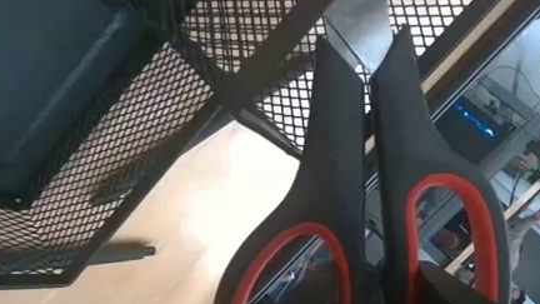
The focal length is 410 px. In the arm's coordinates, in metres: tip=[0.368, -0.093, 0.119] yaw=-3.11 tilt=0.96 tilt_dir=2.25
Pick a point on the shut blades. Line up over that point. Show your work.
Shut blades: at (359, 26)
Spot straight below the gripper: (132, 32)
Error right in the picture ≈ 0.039 m
Error up in the picture ≈ 0.032 m
Picture right, in the arm's axes = (cos(yaw), sin(yaw)) = (cos(-3.11), sin(-3.11)) = (-1.000, -0.032)
Picture up, in the arm's axes = (-sin(yaw), cos(yaw)) = (0.032, -1.000)
Move = error right × picture right + error up × picture up = 0.039 × (-1.000, -0.032) + 0.032 × (0.032, -1.000) = (-0.038, -0.033) m
Goal = tip + move = (0.368, -0.093) + (-0.038, -0.033) = (0.330, -0.126) m
Distance to move = √((-0.038)² + (-0.033)²) = 0.050 m
Lined up before moving (within 0.02 m)? 0.050 ≥ 0.02, so no
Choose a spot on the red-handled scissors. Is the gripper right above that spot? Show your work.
Red-handled scissors: at (359, 178)
Spot straight below the gripper: (132, 32)
Error right in the picture ≈ 0.012 m
Error up in the picture ≈ 0.018 m, ignoring height (the point only appears below the landing spot because of the viewpoint)
Picture right, in the arm's axes = (cos(yaw), sin(yaw)) = (cos(-3.11), sin(-3.11)) = (-1.000, -0.032)
Picture up, in the arm's axes = (-sin(yaw), cos(yaw)) = (0.032, -1.000)
Move = error right × picture right + error up × picture up = 0.012 × (-1.000, -0.032) + 0.018 × (0.032, -1.000) = (-0.011, -0.018) m
Goal = tip + move = (0.368, -0.093) + (-0.011, -0.018) = (0.357, -0.111) m
Distance to move = √((-0.011)² + (-0.018)²) = 0.021 m
Lined up (within 0.02 m)? 0.021 ≥ 0.02, so no
